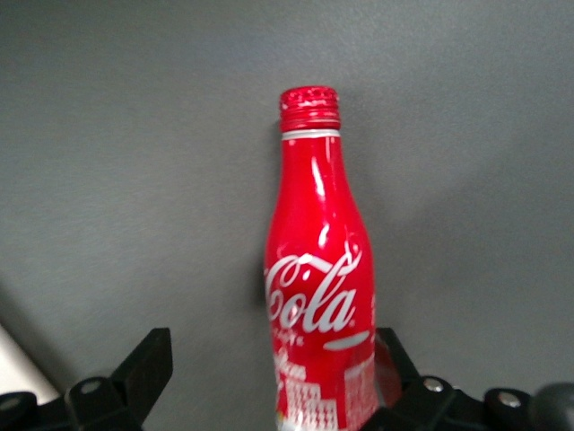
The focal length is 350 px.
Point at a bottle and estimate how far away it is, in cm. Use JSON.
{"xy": [318, 269], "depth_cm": 13.6}
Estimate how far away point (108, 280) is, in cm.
18.5
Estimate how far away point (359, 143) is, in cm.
18.3
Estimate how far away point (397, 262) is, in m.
0.190
